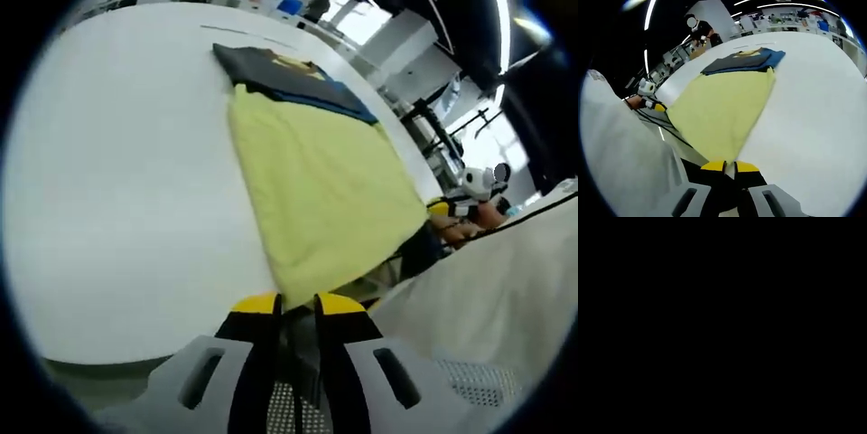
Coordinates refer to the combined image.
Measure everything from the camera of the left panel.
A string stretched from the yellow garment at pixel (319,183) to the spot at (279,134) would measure 7 centimetres.
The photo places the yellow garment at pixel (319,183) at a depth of 19 centimetres.
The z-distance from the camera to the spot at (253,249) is 13 centimetres.
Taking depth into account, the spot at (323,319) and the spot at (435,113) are 96 centimetres apart.
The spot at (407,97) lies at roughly 331 centimetres from the camera.
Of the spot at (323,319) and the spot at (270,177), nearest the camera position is the spot at (323,319).
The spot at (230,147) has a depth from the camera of 16 centimetres.
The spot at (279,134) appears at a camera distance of 19 centimetres.
